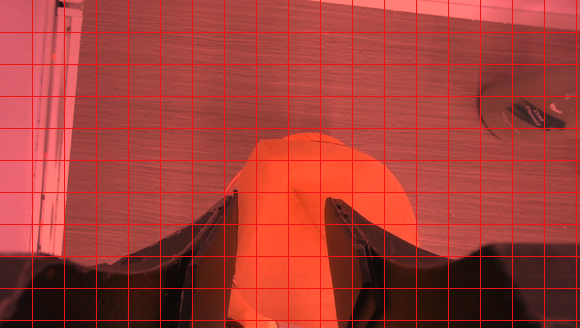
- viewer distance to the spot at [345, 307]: 4.0 inches
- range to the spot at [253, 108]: 15.4 inches
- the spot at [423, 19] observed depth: 15.3 inches
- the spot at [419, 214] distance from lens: 15.6 inches
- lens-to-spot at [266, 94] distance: 15.4 inches
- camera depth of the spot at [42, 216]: 15.4 inches
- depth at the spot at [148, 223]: 15.5 inches
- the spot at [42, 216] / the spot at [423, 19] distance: 22.6 inches
